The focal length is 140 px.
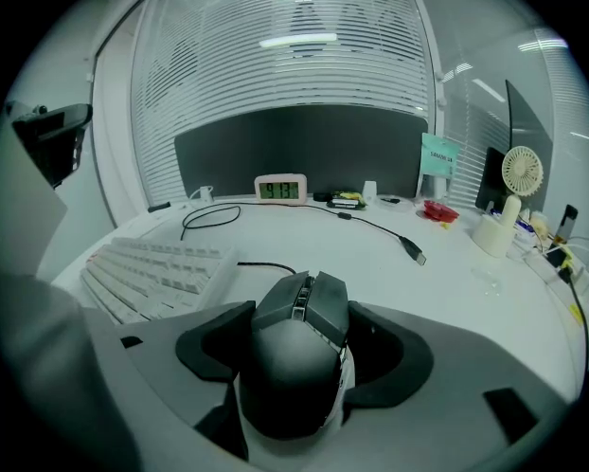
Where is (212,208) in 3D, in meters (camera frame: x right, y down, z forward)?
(-0.257, -0.087, 0.405)

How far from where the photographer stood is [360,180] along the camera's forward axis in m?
0.36

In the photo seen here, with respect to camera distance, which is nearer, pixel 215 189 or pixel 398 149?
pixel 398 149

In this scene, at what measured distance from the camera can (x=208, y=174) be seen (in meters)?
0.42

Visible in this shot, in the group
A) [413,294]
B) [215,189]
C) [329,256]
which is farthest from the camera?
[215,189]

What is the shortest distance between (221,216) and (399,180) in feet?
1.65

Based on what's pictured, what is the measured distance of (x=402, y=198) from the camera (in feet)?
1.18

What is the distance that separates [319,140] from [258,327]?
1.330 ft

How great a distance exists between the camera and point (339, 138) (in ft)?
1.04

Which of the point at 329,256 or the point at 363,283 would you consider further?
the point at 329,256

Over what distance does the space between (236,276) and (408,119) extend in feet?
1.72

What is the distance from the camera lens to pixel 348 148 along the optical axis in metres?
0.33

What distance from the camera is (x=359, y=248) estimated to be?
0.20 metres

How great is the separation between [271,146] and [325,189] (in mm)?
196

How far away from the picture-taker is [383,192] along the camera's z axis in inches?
14.43

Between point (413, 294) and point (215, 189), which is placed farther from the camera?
point (215, 189)

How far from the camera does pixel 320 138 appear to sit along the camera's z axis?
0.33 metres

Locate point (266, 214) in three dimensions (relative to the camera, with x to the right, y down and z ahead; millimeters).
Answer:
(-66, -50, 330)

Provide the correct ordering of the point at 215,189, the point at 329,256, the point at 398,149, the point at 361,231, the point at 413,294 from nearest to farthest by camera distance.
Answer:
1. the point at 413,294
2. the point at 329,256
3. the point at 361,231
4. the point at 398,149
5. the point at 215,189

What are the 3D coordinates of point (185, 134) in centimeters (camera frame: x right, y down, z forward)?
(-37.6, -34.7, 35.1)

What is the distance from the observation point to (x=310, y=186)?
1.303 ft

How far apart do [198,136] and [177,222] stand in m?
0.29

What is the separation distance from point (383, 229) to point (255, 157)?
38.1cm
